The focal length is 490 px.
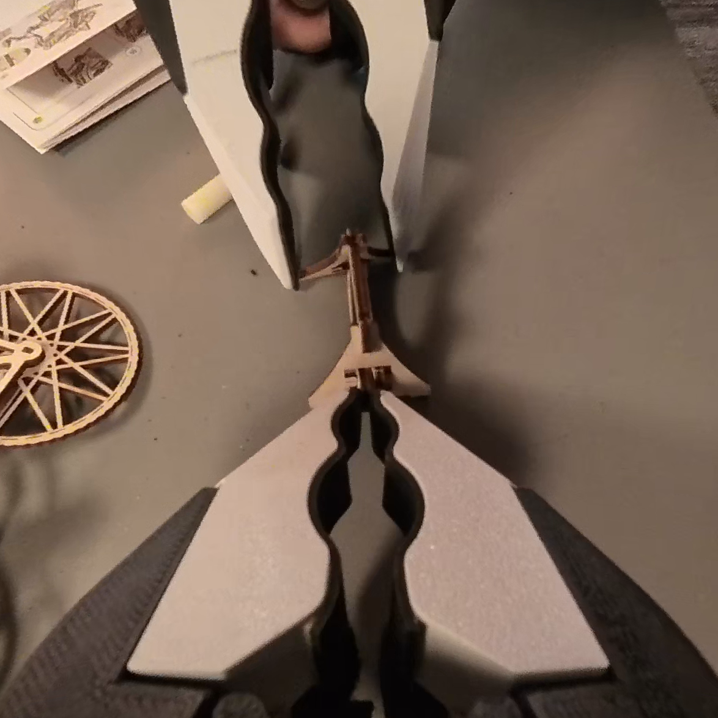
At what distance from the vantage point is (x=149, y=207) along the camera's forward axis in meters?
0.217

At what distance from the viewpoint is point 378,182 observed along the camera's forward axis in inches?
8.45

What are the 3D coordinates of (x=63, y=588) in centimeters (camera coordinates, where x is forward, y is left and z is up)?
(14.0, 8.9, -7.0)

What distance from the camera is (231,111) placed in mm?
170

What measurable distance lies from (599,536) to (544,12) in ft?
0.797

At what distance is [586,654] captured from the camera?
5.9 cm

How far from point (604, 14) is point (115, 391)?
27.0 centimetres

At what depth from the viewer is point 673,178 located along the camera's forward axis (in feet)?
0.670

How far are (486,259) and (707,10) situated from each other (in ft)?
5.570

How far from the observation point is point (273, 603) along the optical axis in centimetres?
6.8

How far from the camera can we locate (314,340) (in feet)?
0.587

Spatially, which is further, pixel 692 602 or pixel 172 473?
pixel 172 473

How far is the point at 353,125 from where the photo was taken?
23.2cm

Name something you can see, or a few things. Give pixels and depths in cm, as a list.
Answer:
- pale stub (205, 199): 20.6 cm
- grey table (580, 303): 17.9 cm
- small wooden sub-assembly (360, 329): 15.7 cm

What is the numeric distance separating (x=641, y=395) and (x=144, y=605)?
15.6cm

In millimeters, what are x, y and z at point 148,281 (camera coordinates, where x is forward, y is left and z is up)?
(198, 79, 26)
